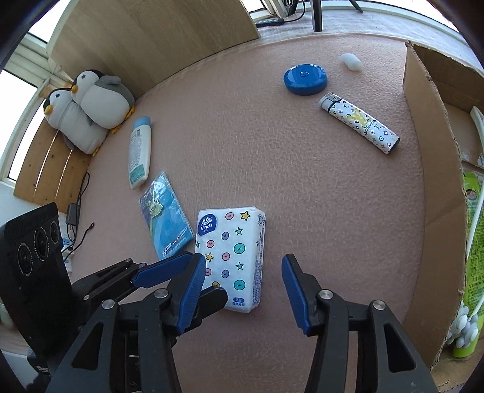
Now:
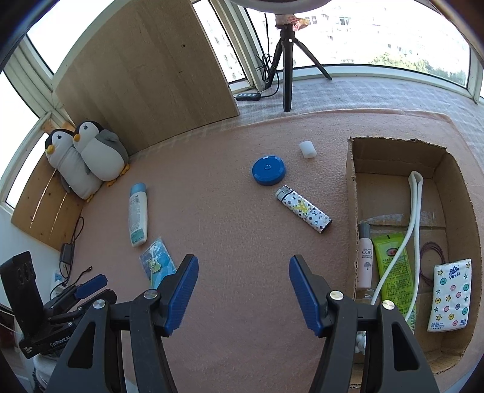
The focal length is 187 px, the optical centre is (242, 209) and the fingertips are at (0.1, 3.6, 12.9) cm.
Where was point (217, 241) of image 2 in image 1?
[238, 165]
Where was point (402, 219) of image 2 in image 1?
[471, 158]
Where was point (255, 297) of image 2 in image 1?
[296, 246]
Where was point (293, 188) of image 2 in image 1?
[341, 97]
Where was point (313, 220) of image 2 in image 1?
[376, 135]
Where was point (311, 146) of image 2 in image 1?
[355, 58]
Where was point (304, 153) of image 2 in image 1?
[348, 63]
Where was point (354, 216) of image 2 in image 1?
[445, 128]
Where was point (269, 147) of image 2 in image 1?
[302, 59]
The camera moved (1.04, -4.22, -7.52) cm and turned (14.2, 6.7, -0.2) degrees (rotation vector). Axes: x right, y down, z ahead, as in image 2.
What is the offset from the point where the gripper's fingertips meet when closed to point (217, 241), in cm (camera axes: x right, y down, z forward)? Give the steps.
In image 1: (238, 165)
Lens distortion: small
With the camera's turn undone = (238, 165) rotated by (-14.2, -6.7, 0.2) degrees = (216, 212)
Shift in y = 212 - 241 = -29 px
Pixels from centre = 212 - 209 = 3 px
Depth = (focal length · move down - pixels from centre · move ahead) / shift = (187 · (-4.22) - 3 · (-7.52)) / (-29) = (-789.14 - (-22.56)) / (-29) = -766.58 / (-29) = 26.4 cm
Right of the camera = (x - centre x) · depth / focal length = (217 - 242) · 26.4 / 187 = -3.5 cm
Down from the camera = (y - centre y) · depth / focal length = (241 - 209) · 26.4 / 187 = 4.5 cm
Offset = (right, down, depth) - fingertips = (-3.5, 4.5, 26.4) - (0.1, 3.6, 12.9) = (-3.6, 0.9, 13.5) cm
Between the fingers? no
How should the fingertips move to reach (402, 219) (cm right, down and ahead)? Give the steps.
In image 1: (471, 158)
Lens distortion: too large to triangulate
Depth by eye ≈ 17.1 cm
Right of the camera ≈ 20.2 cm
Down from the camera ≈ 1.3 cm
Offset = (right, down, depth) - fingertips = (20.2, 1.3, 17.1) - (0.1, 3.6, 12.9) = (20.1, -2.3, 4.2) cm
Between the fingers? no
